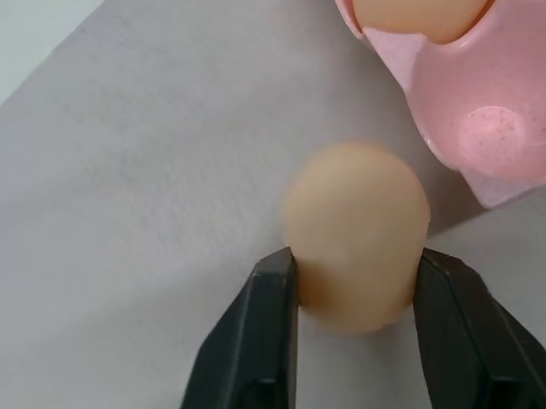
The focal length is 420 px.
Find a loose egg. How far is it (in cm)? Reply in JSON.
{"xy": [356, 236], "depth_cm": 9.3}
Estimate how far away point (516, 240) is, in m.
0.11
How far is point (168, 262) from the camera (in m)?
0.12
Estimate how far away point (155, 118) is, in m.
0.14
